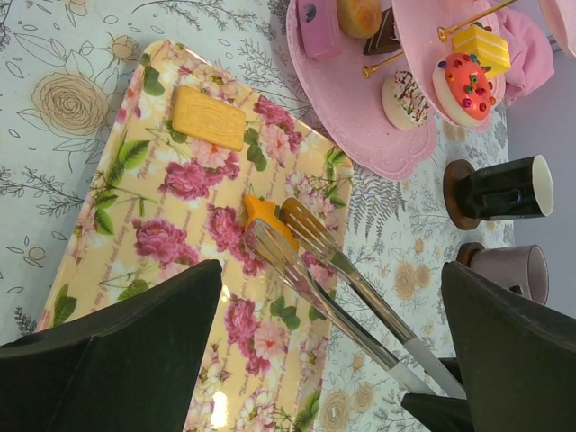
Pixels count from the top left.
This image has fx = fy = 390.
Would a gripper nudging the floral tray at <162, 218> straight to the image's closest side edge push it left or right? Return JSON. -> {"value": "left"}
Someone faces the lens and wants the yellow biscuit at <210, 121>. Starting from the yellow cake at <477, 42>, which way should they reach, their left or right? Return JSON. -> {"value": "right"}
After an up-down flip of the picture, where would the yellow cake at <477, 42> sit relative to the yellow biscuit at <210, 121>: left or right? Return JSON. -> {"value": "right"}
Suppose a drawer is sized exactly for the black mug at <503, 193>. Could the yellow biscuit at <210, 121> go in it? Return JSON. -> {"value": "yes"}
If a waterline drawn on the image rose steadily from its bottom edge, which of the black mug at <503, 193> or the yellow cake at <477, 42> would it reach last? Return JSON. -> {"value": "the yellow cake"}
Which would need a bigger patch of clear table to be put down, the yellow biscuit at <210, 121> or the black mug at <503, 193>? Return JSON. -> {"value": "the black mug"}
